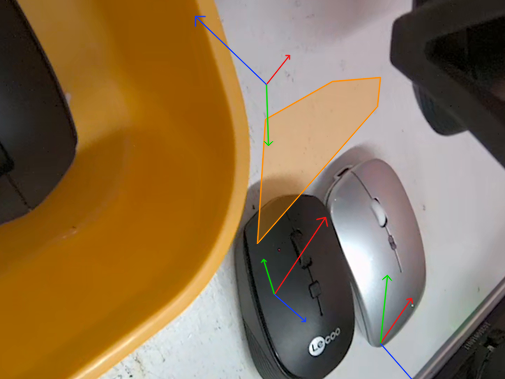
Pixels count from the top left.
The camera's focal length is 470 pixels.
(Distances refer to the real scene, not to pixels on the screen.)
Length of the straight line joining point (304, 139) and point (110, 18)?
109 millimeters

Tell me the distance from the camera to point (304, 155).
241 millimeters

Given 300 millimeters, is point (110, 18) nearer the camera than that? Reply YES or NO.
YES

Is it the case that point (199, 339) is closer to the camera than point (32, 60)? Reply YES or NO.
NO

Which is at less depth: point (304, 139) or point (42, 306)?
point (42, 306)

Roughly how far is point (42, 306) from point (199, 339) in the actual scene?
88 millimeters

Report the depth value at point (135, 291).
142 millimeters

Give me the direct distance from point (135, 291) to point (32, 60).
72 millimeters

